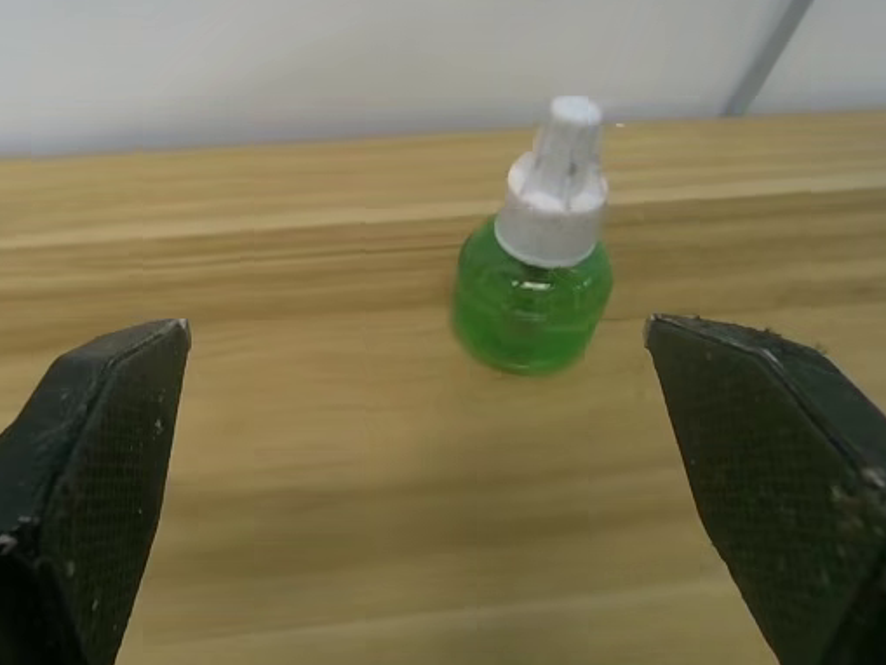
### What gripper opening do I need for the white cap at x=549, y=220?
24 mm

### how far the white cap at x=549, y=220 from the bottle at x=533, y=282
19 mm

